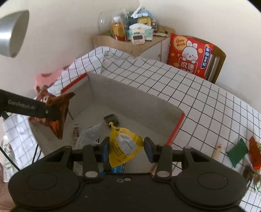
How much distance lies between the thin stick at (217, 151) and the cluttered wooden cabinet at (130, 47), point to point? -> ~56.7 centimetres
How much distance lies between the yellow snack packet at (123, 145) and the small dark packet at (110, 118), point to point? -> ~18.8 centimetres
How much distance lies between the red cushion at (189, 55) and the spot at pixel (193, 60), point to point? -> ~5.0 centimetres
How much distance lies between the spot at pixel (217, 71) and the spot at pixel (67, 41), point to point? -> ~107.4 centimetres
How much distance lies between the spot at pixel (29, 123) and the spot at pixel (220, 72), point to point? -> ~121.4 centimetres
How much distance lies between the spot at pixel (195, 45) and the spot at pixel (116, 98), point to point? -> ~80.2 centimetres
